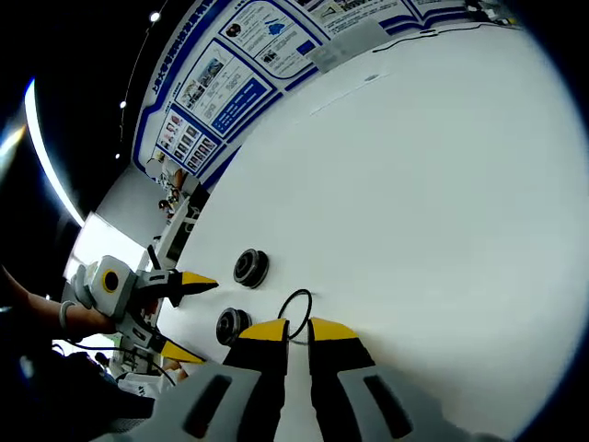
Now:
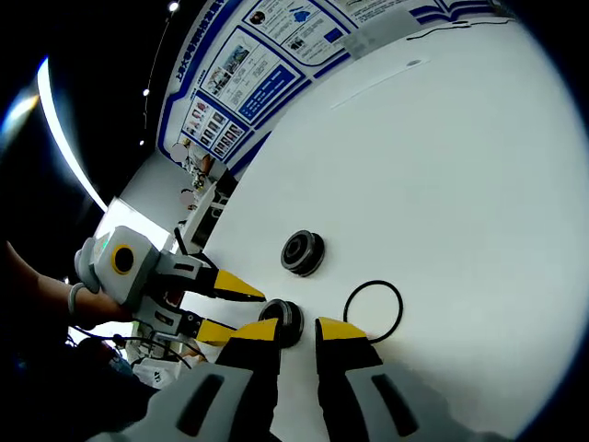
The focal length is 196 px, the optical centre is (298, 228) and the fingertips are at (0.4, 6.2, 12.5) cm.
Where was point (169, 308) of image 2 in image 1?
[143, 326]
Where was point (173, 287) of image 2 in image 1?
[149, 300]
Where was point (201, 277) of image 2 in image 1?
[171, 281]
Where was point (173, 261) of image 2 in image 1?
[148, 277]
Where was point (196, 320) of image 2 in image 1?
[162, 340]
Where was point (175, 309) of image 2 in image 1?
[147, 327]
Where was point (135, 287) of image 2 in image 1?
[120, 303]
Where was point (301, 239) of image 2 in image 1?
[247, 257]
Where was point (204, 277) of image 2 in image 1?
[174, 279]
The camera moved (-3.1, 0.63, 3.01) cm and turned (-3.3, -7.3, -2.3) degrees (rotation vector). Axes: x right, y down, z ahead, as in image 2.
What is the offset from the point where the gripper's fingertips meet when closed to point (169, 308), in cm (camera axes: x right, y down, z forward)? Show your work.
In image 1: (143, 326)
Lens distortion: too large to triangulate
Estimated depth: about 14.2 cm
Right of the camera: about -11.9 cm
Down from the camera: about 7.5 cm
Offset = (right, down, depth) - fingertips = (-11.9, 7.5, 14.2) - (0.4, 6.2, 12.5) = (-12.3, 1.3, 1.7) cm
Is that point where the fingertips would close? no
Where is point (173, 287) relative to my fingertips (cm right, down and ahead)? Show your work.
In image 1: (149, 300)
Lens distortion: too large to triangulate
Estimated depth: about 16.8 cm
Right of the camera: about -13.1 cm
Down from the camera: about 6.2 cm
Offset = (right, down, depth) - fingertips = (-13.1, 6.2, 16.8) - (0.4, 6.2, 12.5) = (-13.5, 0.0, 4.3) cm
Is that point where the fingertips would close? no
